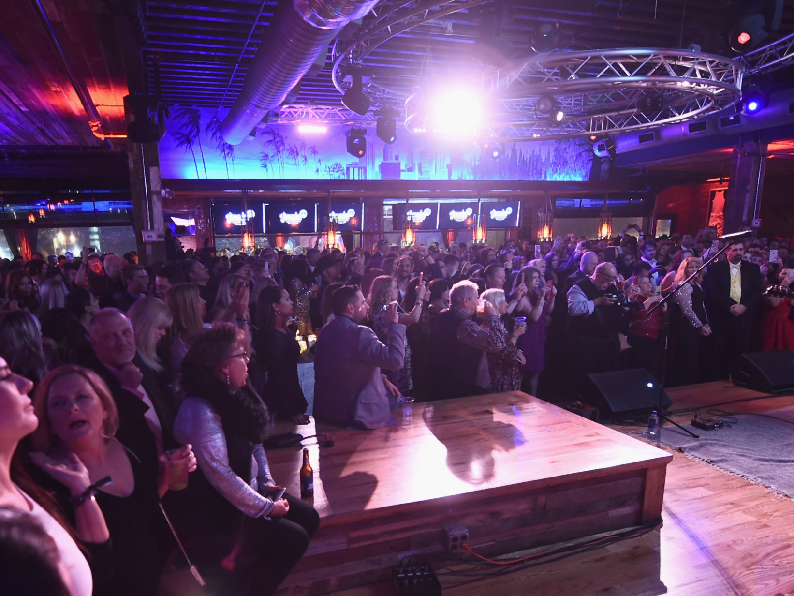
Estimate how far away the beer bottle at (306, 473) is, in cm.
273.8
